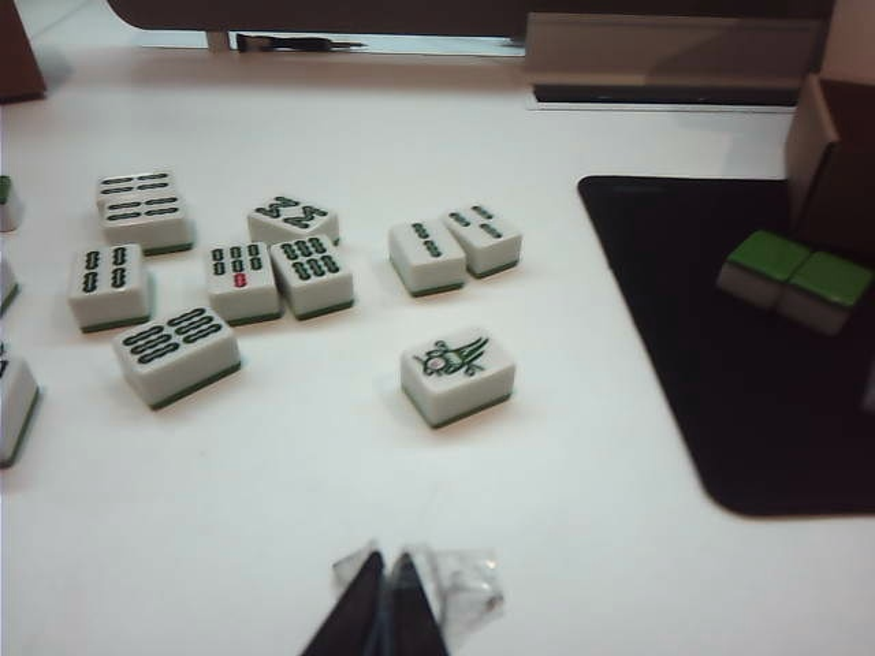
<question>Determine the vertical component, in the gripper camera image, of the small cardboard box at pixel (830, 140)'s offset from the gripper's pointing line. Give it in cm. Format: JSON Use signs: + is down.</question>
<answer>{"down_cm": -0.2}</answer>
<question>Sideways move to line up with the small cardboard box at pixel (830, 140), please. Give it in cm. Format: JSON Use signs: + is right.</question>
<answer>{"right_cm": 22.4}</answer>
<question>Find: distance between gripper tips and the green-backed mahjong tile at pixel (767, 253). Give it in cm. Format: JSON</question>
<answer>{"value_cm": 32.5}</answer>
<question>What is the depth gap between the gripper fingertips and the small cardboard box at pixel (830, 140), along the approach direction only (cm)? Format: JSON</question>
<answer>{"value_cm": 30.1}</answer>
